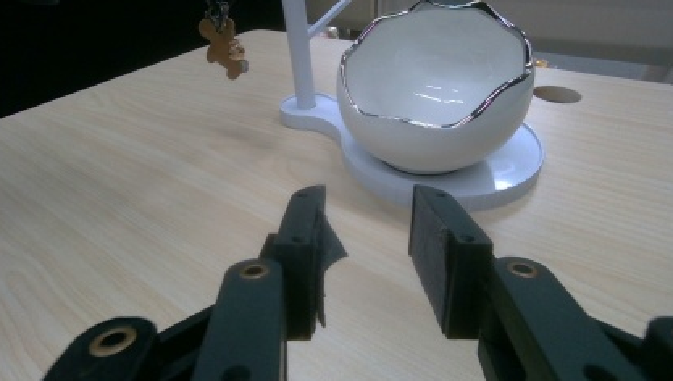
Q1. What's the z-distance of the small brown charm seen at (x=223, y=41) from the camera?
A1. 32.2 centimeters

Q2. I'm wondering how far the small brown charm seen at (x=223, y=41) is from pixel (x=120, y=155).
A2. 15.0 centimeters

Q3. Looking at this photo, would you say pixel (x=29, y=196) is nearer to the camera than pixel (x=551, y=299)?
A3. No

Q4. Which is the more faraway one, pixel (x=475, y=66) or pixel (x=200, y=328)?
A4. Pixel (x=475, y=66)

